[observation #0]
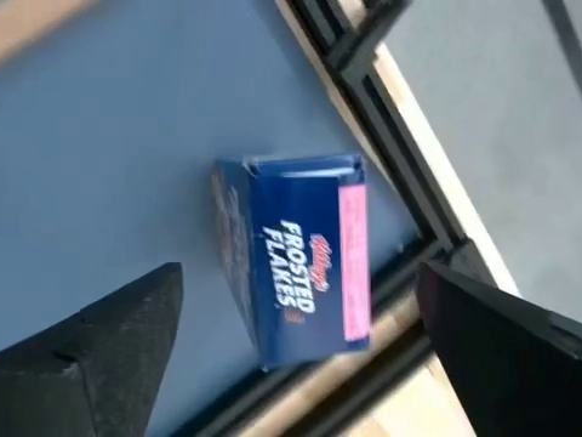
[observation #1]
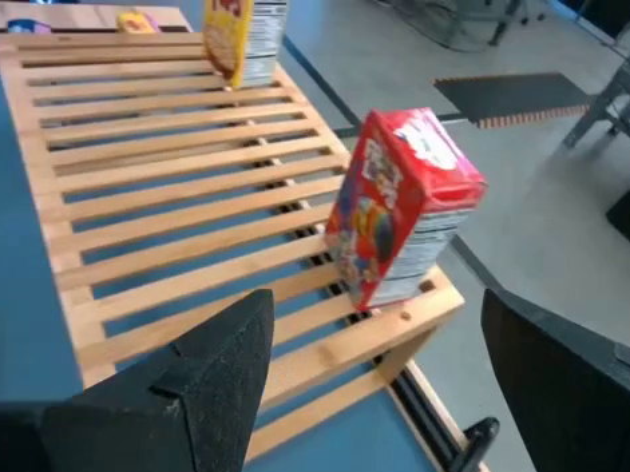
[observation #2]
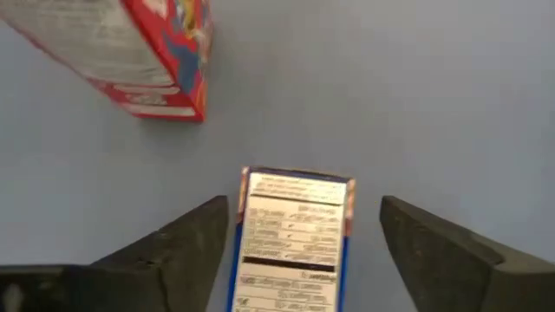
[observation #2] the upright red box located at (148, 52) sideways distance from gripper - Left: 0.055 m.
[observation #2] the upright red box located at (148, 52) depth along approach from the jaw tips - 0.006 m.
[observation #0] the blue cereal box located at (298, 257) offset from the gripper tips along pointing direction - 0.024 m.
